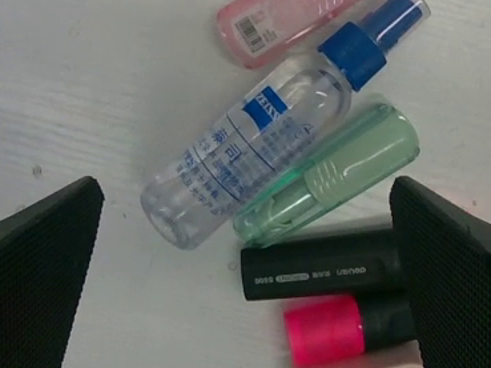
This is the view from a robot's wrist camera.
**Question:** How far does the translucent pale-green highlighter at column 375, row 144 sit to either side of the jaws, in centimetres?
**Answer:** right 5 cm

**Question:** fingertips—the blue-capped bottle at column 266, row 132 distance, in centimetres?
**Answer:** roughly 5 cm

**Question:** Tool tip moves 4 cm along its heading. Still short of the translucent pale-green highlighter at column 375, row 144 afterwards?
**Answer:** yes

